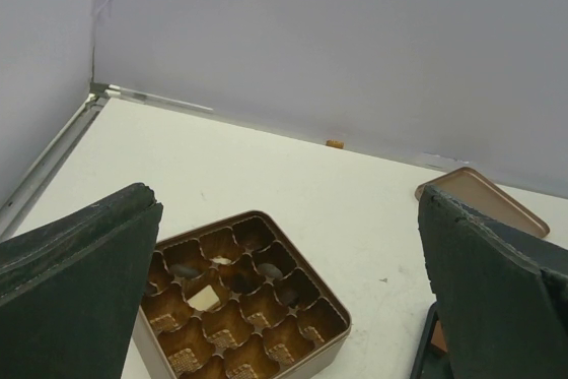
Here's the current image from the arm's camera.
distance from camera to the tray near (273, 332)	43.6 cm
L/R of the tray near (273, 332) w.r.t. gripper	left
